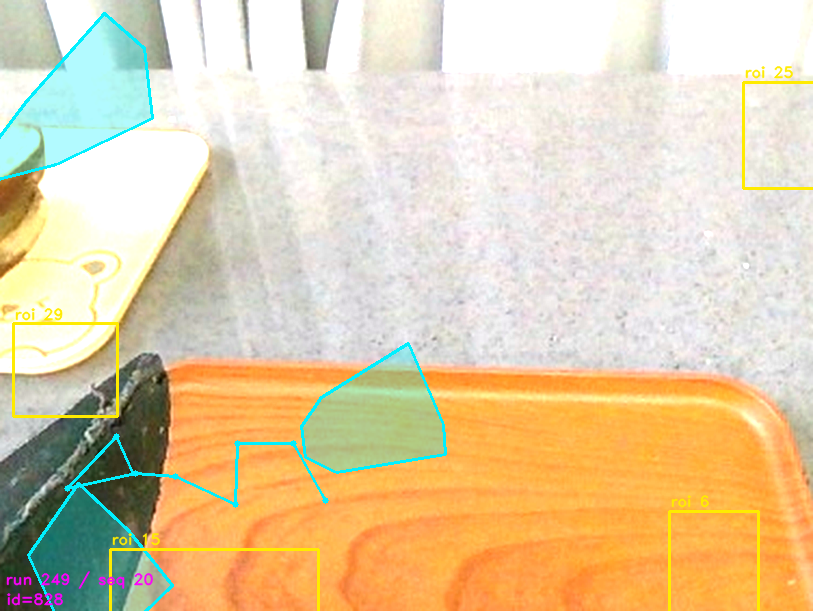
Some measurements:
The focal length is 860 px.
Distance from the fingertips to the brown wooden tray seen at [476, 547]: 27 cm.
